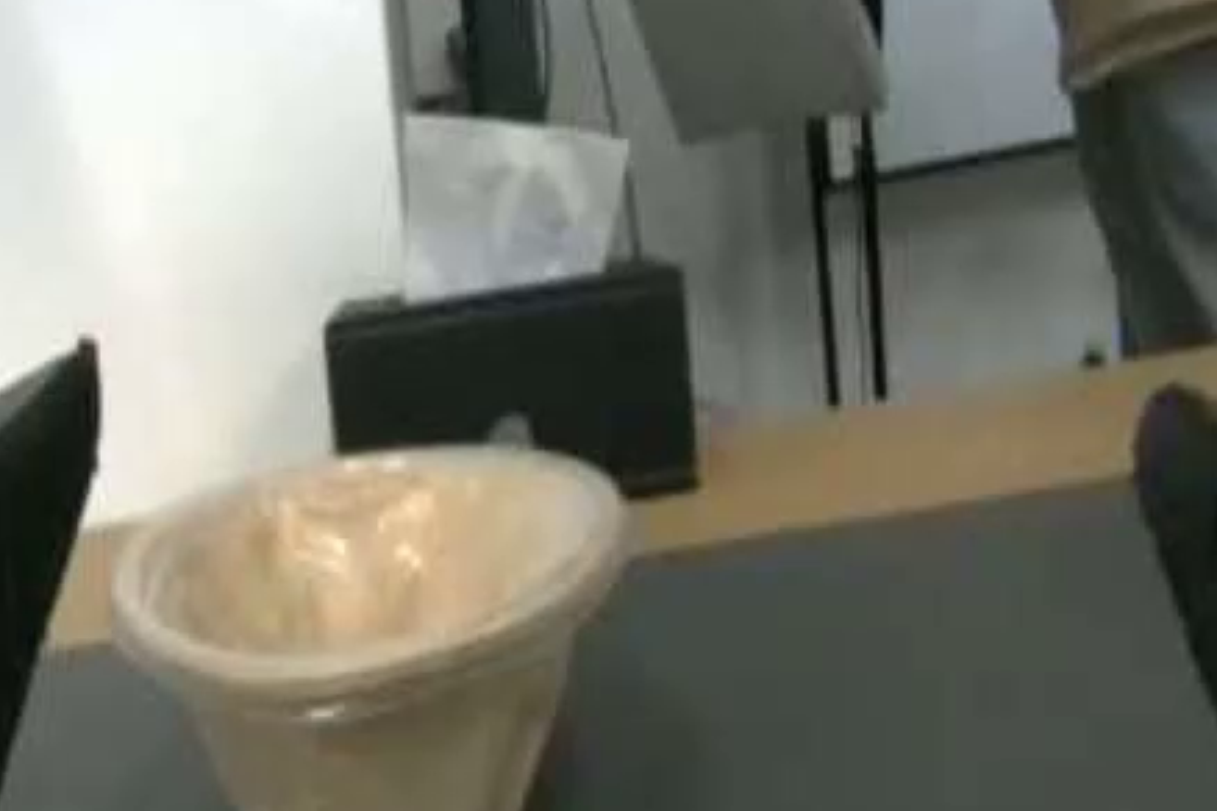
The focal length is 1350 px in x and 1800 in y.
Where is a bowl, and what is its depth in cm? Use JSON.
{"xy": [373, 665], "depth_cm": 31.2}
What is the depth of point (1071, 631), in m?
0.479
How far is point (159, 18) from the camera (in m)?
0.887
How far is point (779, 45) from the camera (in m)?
2.040
